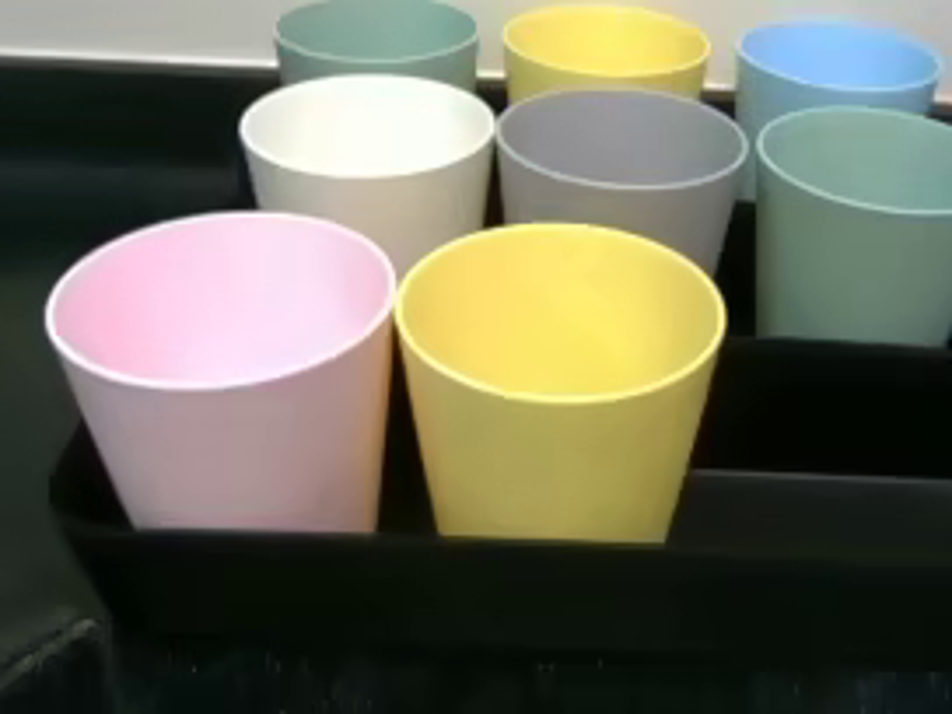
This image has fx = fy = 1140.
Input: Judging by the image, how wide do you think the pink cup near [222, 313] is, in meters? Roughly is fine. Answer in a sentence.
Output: The width across the pink cup near [222, 313] works out to 0.07 m.
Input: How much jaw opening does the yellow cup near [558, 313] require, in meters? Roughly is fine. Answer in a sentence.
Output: From the image, the width of the yellow cup near [558, 313] is estimated at 0.06 m.
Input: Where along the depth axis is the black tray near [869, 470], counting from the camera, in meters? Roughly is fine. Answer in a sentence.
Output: The camera sees the black tray near [869, 470] at a depth of 0.34 m.
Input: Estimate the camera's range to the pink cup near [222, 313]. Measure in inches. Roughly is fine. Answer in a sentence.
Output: The pink cup near [222, 313] appears at a camera distance of 11 in.
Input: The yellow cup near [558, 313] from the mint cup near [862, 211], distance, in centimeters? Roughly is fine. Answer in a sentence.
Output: The real-world distance between the yellow cup near [558, 313] and the mint cup near [862, 211] is approximately 9 cm.
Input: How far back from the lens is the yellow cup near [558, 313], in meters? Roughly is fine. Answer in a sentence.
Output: In camera coordinates, the yellow cup near [558, 313] has a depth of 0.29 m.
